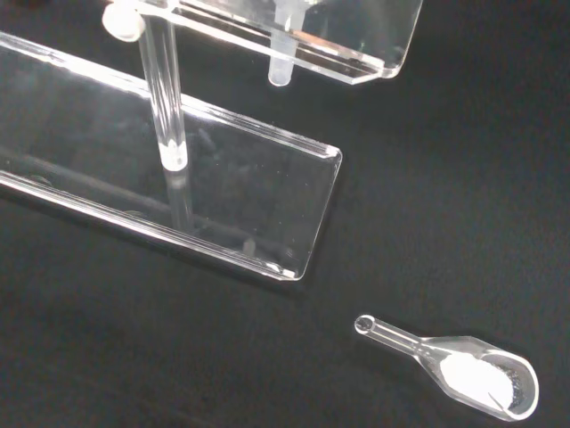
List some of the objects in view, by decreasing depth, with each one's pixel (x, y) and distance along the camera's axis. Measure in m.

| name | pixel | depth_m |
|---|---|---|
| clear glass weighing funnel | [79, 135] | 0.344 |
| clear glass weighing funnel | [502, 384] | 0.309 |
| white powder | [474, 378] | 0.308 |
| translucent plastic microtube | [158, 49] | 0.241 |
| translucent plastic microtube | [289, 14] | 0.168 |
| clear glass weighing funnel | [348, 41] | 0.166 |

